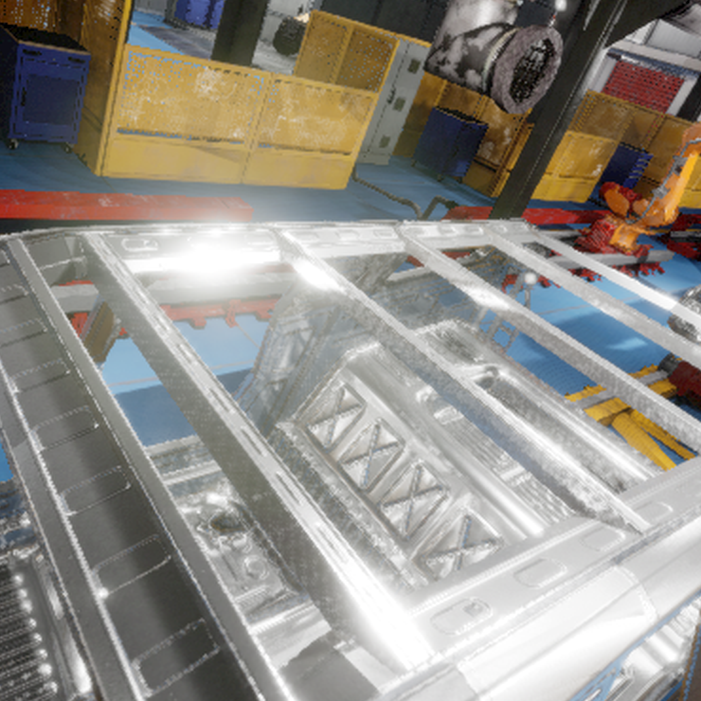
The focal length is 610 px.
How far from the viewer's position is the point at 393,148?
11.4 meters

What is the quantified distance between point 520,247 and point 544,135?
2884mm

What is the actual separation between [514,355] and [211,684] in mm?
5864

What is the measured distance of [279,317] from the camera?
2.60 m

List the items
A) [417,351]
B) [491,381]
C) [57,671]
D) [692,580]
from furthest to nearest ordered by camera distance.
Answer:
[491,381], [57,671], [417,351], [692,580]

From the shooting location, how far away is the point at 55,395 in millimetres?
1058

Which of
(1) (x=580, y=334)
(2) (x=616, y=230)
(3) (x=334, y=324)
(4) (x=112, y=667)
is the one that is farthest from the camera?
(2) (x=616, y=230)

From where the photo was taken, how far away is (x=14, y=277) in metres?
1.28

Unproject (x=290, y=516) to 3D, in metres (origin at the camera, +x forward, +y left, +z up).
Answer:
(0.97, 0.10, -0.25)

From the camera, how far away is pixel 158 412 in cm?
374

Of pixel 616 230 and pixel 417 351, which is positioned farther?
pixel 616 230

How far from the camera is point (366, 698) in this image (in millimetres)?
816

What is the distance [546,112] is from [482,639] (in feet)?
16.4

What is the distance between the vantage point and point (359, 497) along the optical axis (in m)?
2.87

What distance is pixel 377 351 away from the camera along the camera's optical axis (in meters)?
3.18

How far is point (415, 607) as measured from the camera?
989 mm

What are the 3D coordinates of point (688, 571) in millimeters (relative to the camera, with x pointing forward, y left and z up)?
(1301, -604, -392)

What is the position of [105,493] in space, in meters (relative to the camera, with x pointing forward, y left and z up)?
(0.94, 0.39, -0.22)

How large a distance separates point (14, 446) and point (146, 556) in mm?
308

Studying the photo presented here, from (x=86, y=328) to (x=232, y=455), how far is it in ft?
3.74

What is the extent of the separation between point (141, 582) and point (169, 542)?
63 millimetres

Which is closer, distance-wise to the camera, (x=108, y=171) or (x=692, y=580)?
(x=692, y=580)

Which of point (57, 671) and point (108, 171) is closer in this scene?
point (57, 671)
